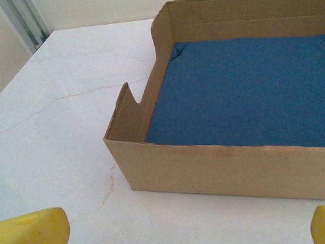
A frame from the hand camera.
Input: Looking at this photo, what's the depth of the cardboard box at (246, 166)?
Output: 5.3 in
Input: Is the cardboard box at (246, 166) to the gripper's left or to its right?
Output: right
